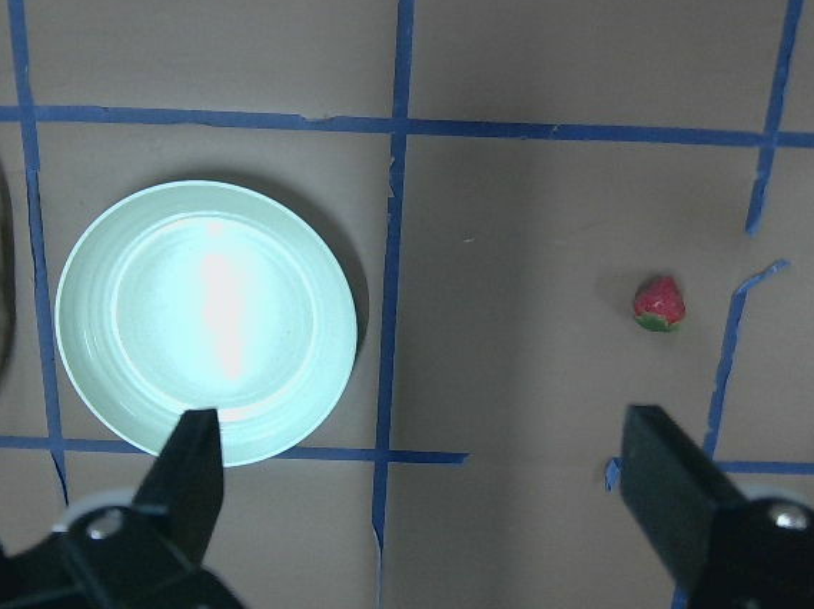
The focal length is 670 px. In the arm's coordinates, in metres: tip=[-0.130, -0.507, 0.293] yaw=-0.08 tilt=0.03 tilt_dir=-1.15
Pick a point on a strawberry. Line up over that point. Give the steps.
Strawberry: pixel (657, 302)
Where the gripper would land: (391, 218)
Error right in the image: about 0.170 m
Error up in the image: about -0.054 m
Image right, in the arm's axes = (cos(yaw), sin(yaw)) = (cos(-0.08), sin(-0.08)) = (0.997, -0.080)
Image up, in the arm's axes = (-sin(yaw), cos(yaw)) = (0.080, 0.997)
Move = error right * image right + error up * image up = 0.170 * (0.997, -0.080) + (-0.054) * (0.080, 0.997) = (0.165, -0.067) m
Target = tip + move = (-0.130, -0.507) + (0.165, -0.067) = (0.035, -0.574) m
Distance to move = sqrt(0.165^2 + (-0.067)^2) = 0.178 m
Lined up before the move (within 0.02 m)? 0.178 >= 0.02, so no
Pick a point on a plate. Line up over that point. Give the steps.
Plate: pixel (203, 298)
Where the gripper would land: (391, 218)
Error right in the image: about -0.127 m
Error up in the image: about -0.051 m
Image right, in the arm's axes = (cos(yaw), sin(yaw)) = (cos(-0.08), sin(-0.08)) = (0.997, -0.080)
Image up, in the arm's axes = (-sin(yaw), cos(yaw)) = (0.080, 0.997)
Move = error right * image right + error up * image up = -0.127 * (0.997, -0.080) + (-0.051) * (0.080, 0.997) = (-0.131, -0.041) m
Target = tip + move = (-0.130, -0.507) + (-0.131, -0.041) = (-0.261, -0.548) m
Distance to move = sqrt((-0.131)^2 + (-0.041)^2) = 0.137 m
Lined up before the move (within 0.02 m)? 0.137 >= 0.02, so no
